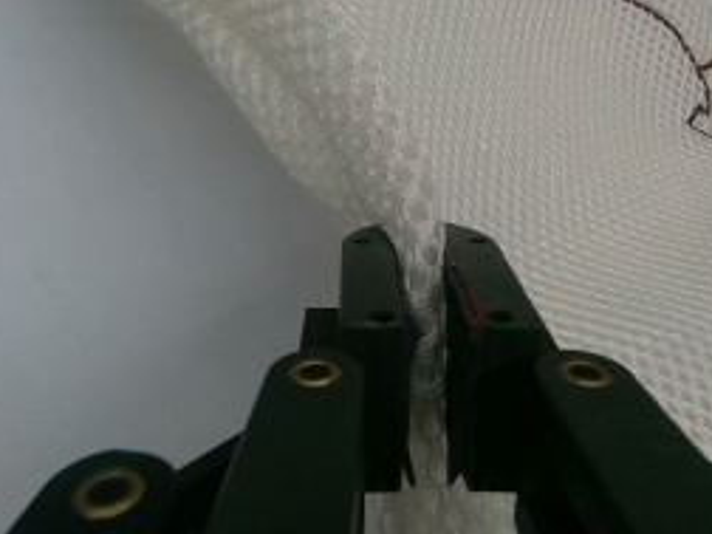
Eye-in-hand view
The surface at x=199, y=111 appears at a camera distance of 18.6 cm.
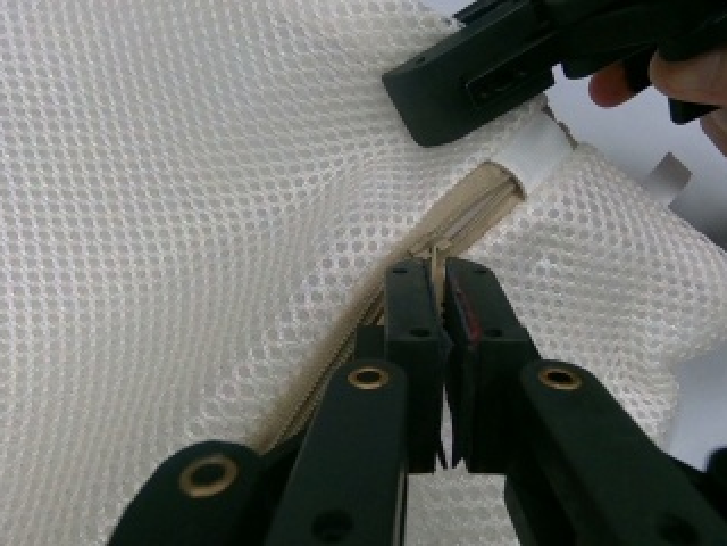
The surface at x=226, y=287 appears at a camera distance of 15.0 cm.
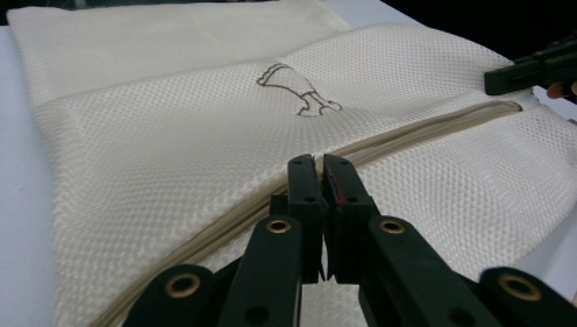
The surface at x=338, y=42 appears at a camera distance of 31.1 cm.
